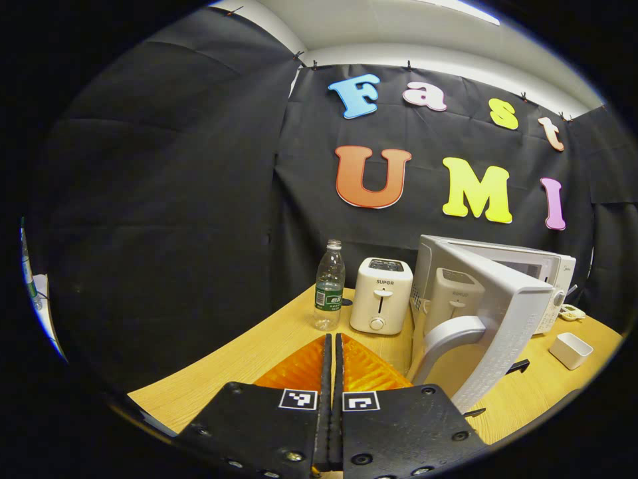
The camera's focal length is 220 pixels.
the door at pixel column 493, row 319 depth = 7 cm
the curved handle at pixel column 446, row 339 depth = 9 cm
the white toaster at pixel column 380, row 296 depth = 38 cm
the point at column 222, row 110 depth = 54 cm
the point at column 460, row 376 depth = 8 cm
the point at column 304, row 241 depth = 82 cm
